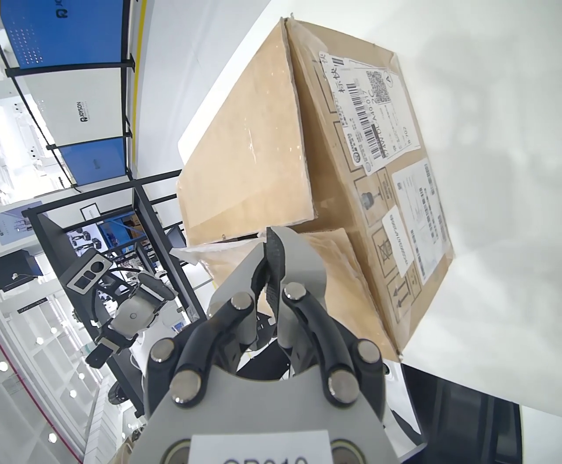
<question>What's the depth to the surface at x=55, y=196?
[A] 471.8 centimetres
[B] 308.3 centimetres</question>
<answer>[B]</answer>
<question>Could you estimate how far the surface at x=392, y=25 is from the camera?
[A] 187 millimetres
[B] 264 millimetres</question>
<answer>[A]</answer>
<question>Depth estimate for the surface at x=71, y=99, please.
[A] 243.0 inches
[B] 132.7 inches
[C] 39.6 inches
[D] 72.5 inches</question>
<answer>[D]</answer>
